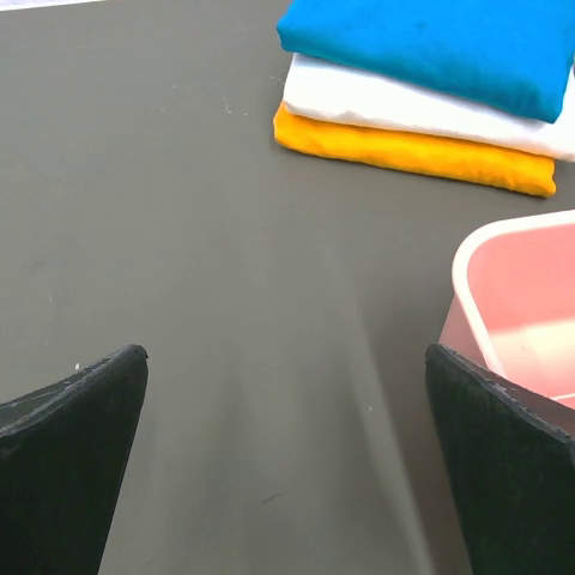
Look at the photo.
**The pink tray near (567, 302) lands on which side, right or left, if the image is flipped top-to-bottom? Return JSON.**
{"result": "right"}

**Compared with panning right, does panning the camera left carry less or more chance of the pink tray near (567, 302) blocking the middle of the view? Return JSON.**
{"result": "less"}

